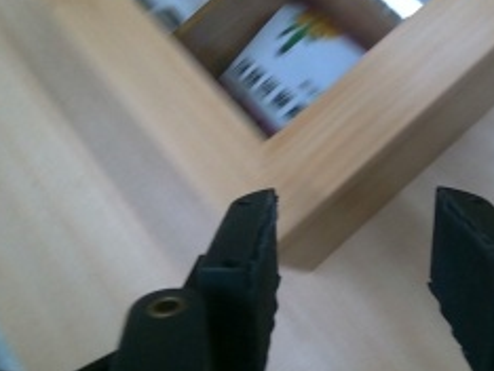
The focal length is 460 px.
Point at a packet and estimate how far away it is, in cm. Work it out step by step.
Location: (298, 55)
Edges: (245, 107), (330, 22)
Size in the image = sqrt((330 - 245)^2 + (107 - 22)^2) = 120 px
Physical size ≈ 4.5 cm
Distance = focal length * physical size / size in the image = 460 * 4.5 / 120 = 17.2 cm
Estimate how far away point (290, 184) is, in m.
0.13
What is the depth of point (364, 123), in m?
0.13
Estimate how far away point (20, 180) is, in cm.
24.1
